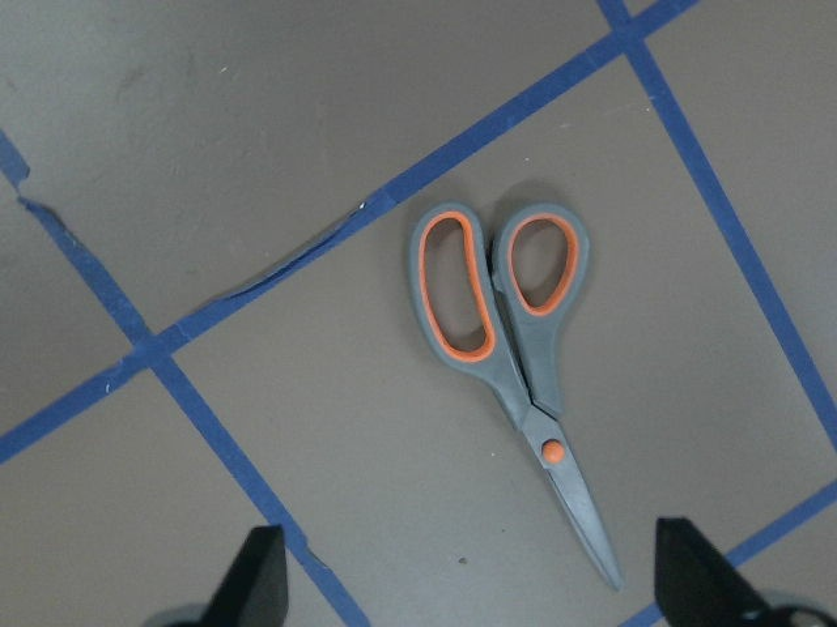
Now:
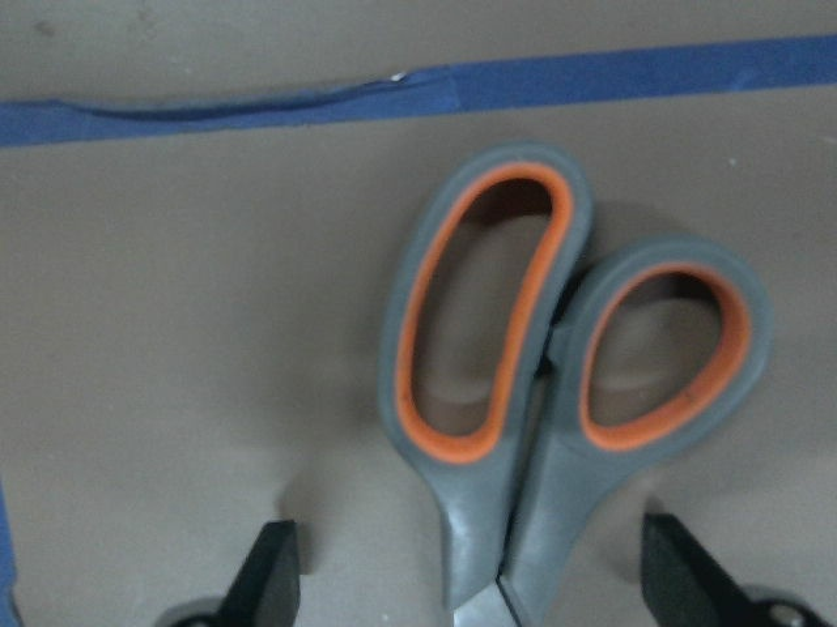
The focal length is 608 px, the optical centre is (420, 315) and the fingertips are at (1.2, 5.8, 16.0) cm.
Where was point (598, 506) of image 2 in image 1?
[558, 344]
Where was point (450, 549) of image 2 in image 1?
[502, 400]
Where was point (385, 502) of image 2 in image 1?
[459, 398]
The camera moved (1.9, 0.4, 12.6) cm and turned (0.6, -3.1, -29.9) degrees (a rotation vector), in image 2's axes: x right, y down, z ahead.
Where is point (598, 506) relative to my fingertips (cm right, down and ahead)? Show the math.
Match in image 1: (558, 344)
Lens distortion: small
With the camera's turn undone = (558, 344) rotated by (-0.6, 3.1, 29.9) degrees = (557, 425)
Shift in y = 425 − 506 = -81 px
Pixels from centre = 425 − 315 = 110 px
Depth = (focal length × move down − pixels from centre × move ahead) / shift = (608 × 0.4 − 110 × 12.6) / (-81) = (243.2 − 1386) / (-81) = -1142.8 / (-81) = 14.1 cm
Right of the camera = (x − centre x) × depth / focal length = (598 − 420) × 14.1 / 608 = 4.1 cm
Down from the camera = (y − centre y) × depth / focal length = (506 − 315) × 14.1 / 608 = 4.4 cm
From the fingertips = (right, down, depth) − fingertips = (4.1, 4.4, 14.1) − (1.2, 5.8, 16.0) = (2.9, -1.4, -1.9) cm
Would the fingertips close on that exact spot? maybe
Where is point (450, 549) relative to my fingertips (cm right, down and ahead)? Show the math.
Match in image 1: (502, 400)
Lens distortion: small
With the camera's turn undone = (502, 400) rotated by (-0.6, 3.1, 29.9) degrees = (479, 445)
Shift in y = 445 − 549 = -104 px
Pixels from centre = 445 − 315 = 130 px
Depth = (focal length × move down − pixels from centre × move ahead) / shift = (608 × 0.4 − 130 × 12.6) / (-104) = (243.2 − 1638) / (-104) = -1394.8 / (-104) = 13.4 cm
Right of the camera = (x − centre x) × depth / focal length = (450 − 420) × 13.4 / 608 = 0.7 cm
Down from the camera = (y − centre y) × depth / focal length = (549 − 315) × 13.4 / 608 = 5.2 cm
From the fingertips = (right, down, depth) − fingertips = (0.7, 5.2, 13.4) − (1.2, 5.8, 16.0) = (-0.5, -0.6, -2.6) cm
Would the fingertips close on that exact spot? yes
